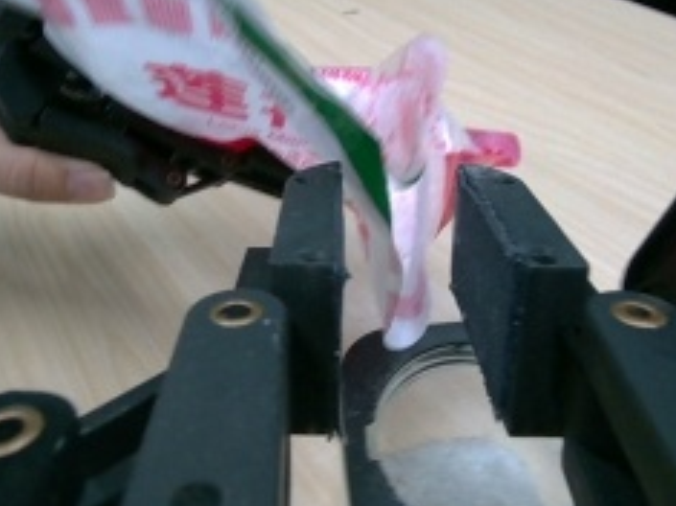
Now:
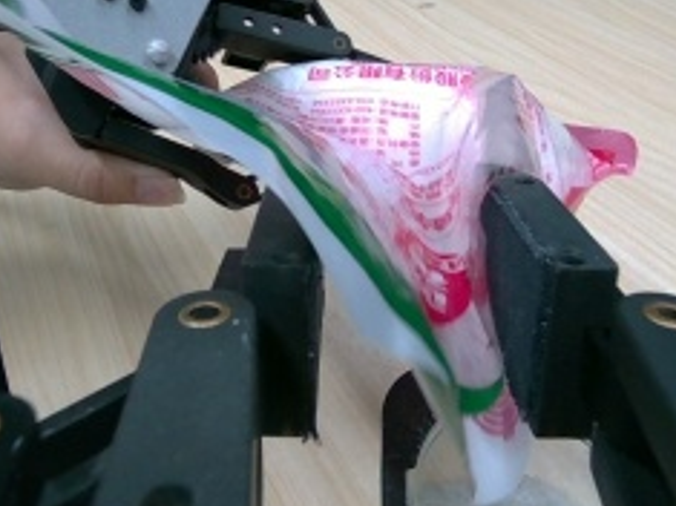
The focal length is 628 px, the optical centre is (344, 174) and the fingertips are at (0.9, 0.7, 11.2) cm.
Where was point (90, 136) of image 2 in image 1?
[26, 126]
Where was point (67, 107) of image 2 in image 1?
[4, 103]
